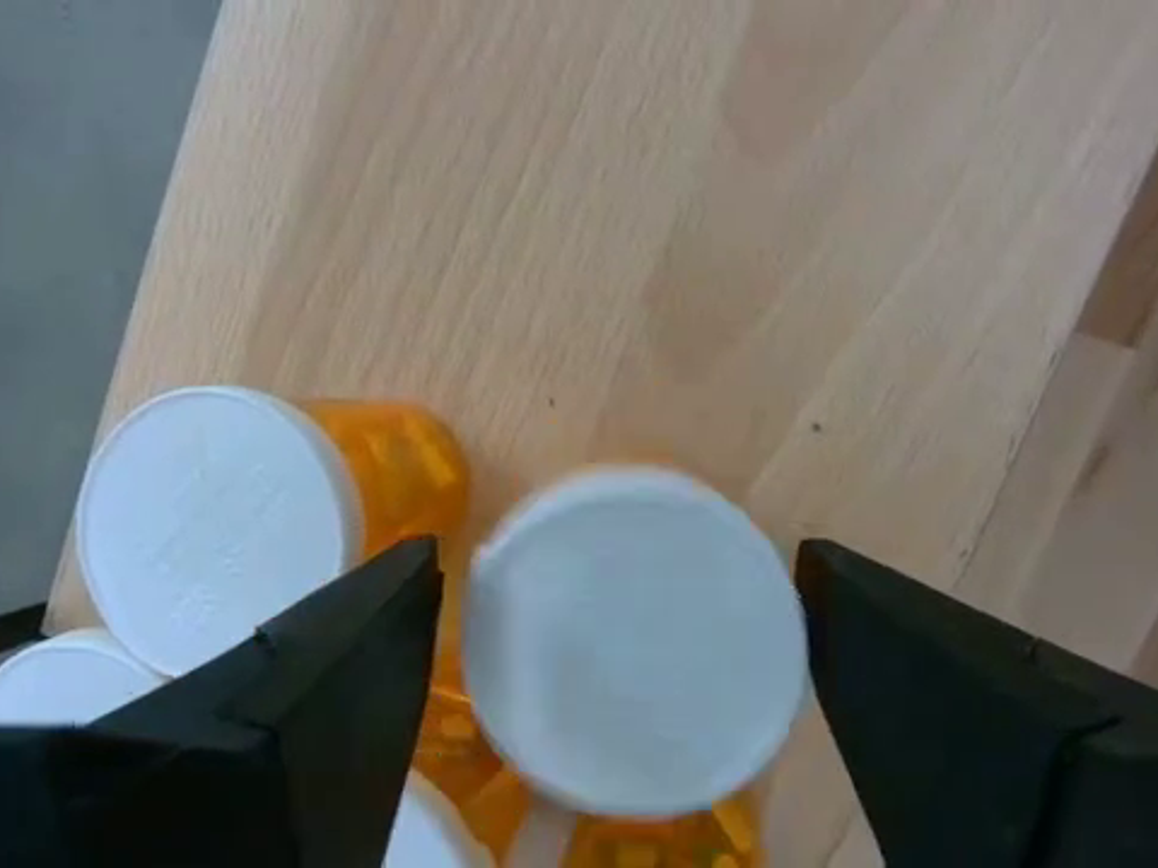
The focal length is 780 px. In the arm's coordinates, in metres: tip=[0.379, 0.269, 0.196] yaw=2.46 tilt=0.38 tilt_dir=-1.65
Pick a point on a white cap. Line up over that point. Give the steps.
White cap: at (628, 640)
Spot straight below the gripper: (634, 576)
Error right in the picture ≈ 0.002 m
Error up in the picture ≈ -0.004 m
Picture right, in the arm's axes = (cos(yaw), sin(yaw)) = (cos(2.46), sin(2.46)) = (-0.777, 0.630)
Picture up, in the arm's axes = (-sin(yaw), cos(yaw)) = (-0.630, -0.777)
Move = error right × picture right + error up × picture up = 0.002 × (-0.777, 0.630) + (-0.004) × (-0.630, -0.777) = (0.001, 0.004) m
Target = tip + move = (0.379, 0.269) + (0.001, 0.004) = (0.380, 0.273) m
Length of the move = √(0.001² + 0.004²) = 0.004 m
Already lined up (within 0.02 m)? 0.004 < 0.02, so yes
